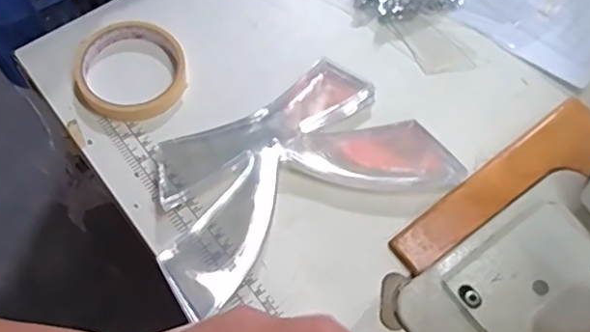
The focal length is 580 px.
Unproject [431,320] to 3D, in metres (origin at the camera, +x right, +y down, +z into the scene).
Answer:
(0.096, 0.111, 0.416)

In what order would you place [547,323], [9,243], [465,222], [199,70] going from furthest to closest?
[9,243], [199,70], [465,222], [547,323]

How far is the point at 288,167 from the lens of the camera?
0.456m

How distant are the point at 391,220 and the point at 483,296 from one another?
3.36 inches

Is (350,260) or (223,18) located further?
(223,18)

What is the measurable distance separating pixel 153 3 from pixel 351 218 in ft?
0.849

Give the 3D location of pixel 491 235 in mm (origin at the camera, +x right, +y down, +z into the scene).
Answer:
(144, 53, 440)

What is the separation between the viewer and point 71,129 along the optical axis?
0.462 metres

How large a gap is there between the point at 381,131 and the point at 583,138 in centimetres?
15.0

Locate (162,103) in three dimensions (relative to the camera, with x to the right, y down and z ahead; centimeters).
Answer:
(-10.7, -4.9, 46.9)

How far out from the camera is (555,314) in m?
0.406

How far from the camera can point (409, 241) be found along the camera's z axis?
17.37 inches

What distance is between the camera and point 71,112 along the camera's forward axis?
1.541 feet

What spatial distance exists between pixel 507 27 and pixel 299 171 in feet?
0.784

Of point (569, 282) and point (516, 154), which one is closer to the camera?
point (569, 282)

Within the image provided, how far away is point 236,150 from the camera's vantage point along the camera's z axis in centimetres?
45.7

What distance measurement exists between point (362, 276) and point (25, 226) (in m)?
0.947

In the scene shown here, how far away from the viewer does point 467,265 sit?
426 millimetres

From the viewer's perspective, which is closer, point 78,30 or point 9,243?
point 78,30

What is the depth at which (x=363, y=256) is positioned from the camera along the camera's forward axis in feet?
1.435

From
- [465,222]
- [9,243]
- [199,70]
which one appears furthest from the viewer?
[9,243]

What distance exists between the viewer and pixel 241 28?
512mm

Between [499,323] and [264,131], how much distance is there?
22.0 centimetres
